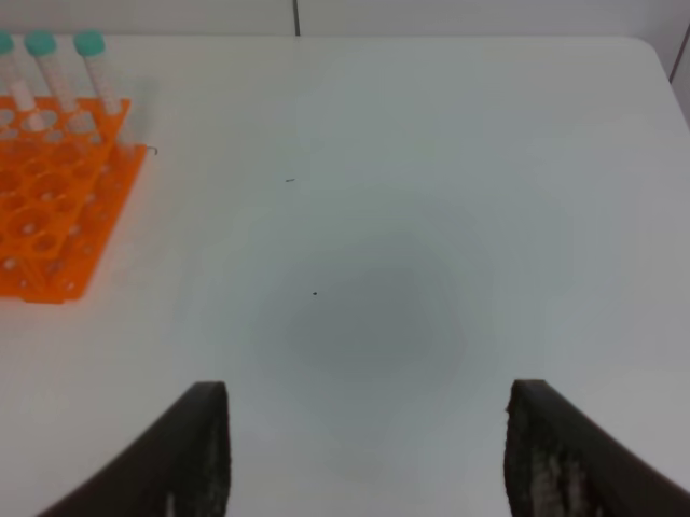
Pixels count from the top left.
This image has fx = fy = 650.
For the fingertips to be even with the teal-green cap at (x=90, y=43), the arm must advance 40 centimetres.
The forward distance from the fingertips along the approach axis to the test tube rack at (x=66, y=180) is 35 centimetres.
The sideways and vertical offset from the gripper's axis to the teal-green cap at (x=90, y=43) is 17 centimetres to the left and 3 centimetres up.
